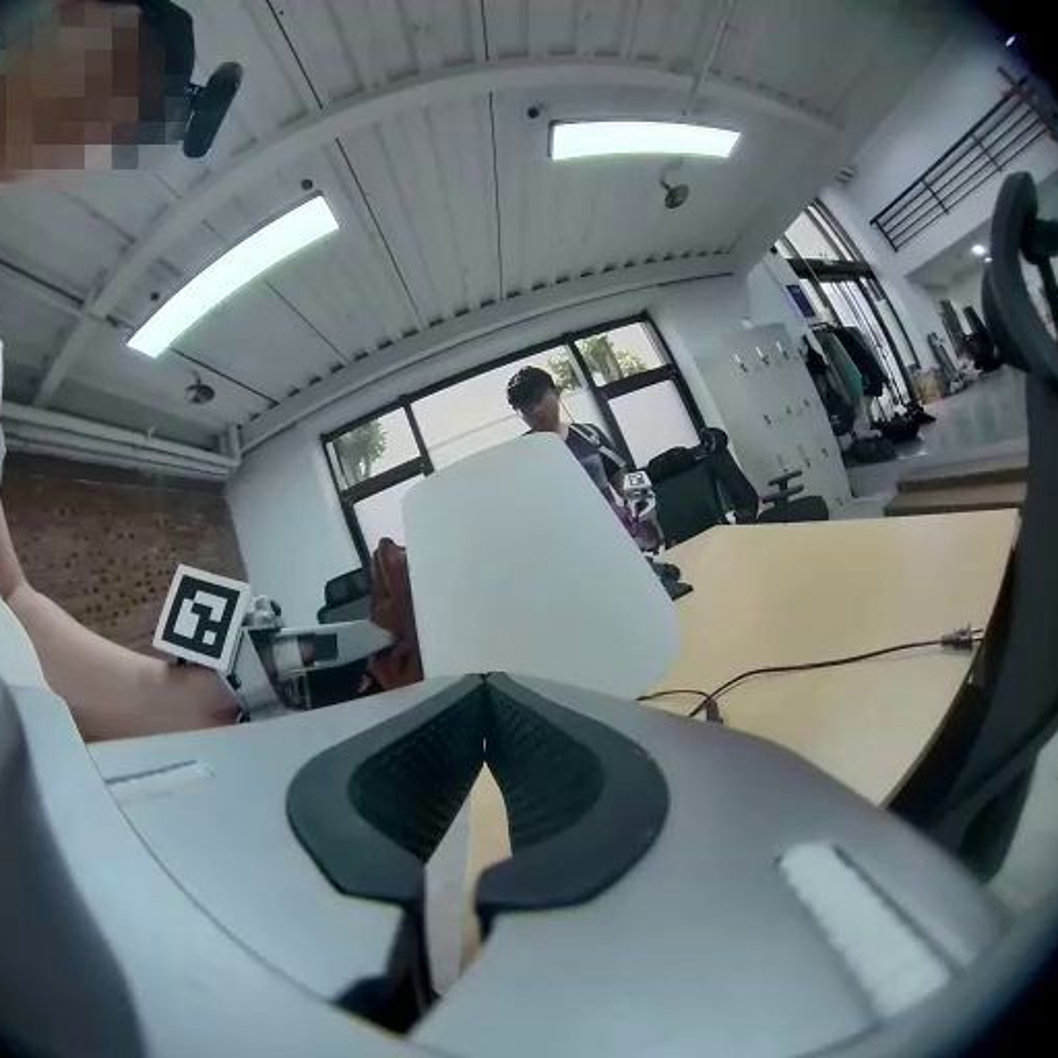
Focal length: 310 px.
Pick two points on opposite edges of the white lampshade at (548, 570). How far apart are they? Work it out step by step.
Physical size ~ 15.0 cm
Opposite edges: (411, 589), (643, 558)
Size in pixels = sqrt((643 - 411)**2 + (589 - 558)**2) = 234 px
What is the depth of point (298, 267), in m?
1.328
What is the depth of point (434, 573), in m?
0.189
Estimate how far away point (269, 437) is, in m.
2.582
